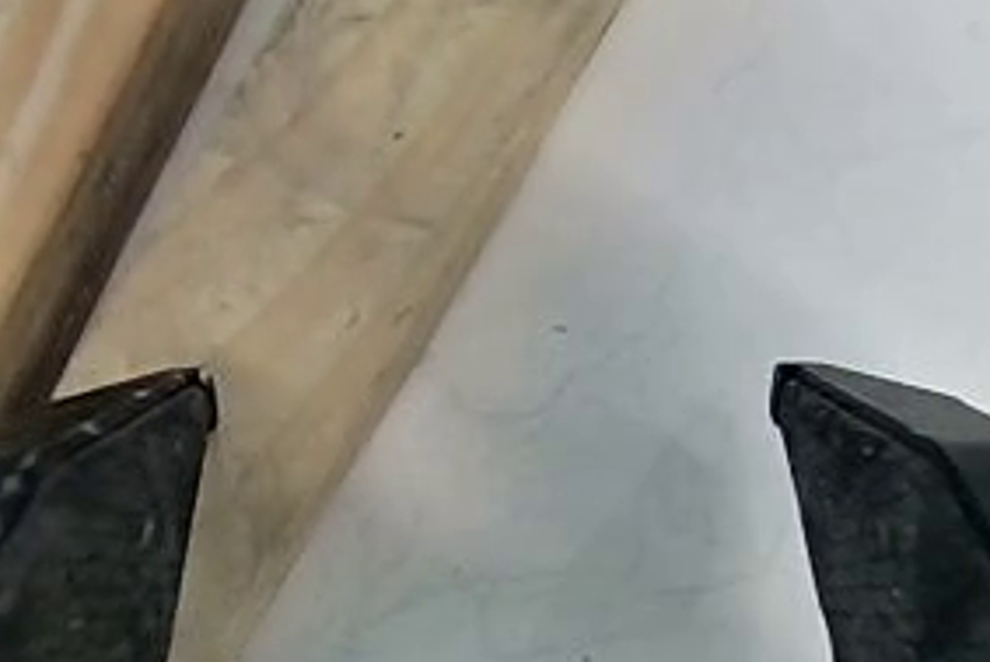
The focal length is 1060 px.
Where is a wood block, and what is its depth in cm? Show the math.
Position in the image: (302, 260)
Edges: (283, 18), (525, 166)
Span in the image = sqrt((525 - 283)^2 + (166 - 18)^2) = 284 px
Physical span ≈ 2.7 cm
Distance = focal length * physical span / span in the image = 1060 * 2.7 / 284 = 10.1 cm
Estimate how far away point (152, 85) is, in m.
0.10
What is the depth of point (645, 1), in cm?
11.0
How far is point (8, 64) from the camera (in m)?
0.10
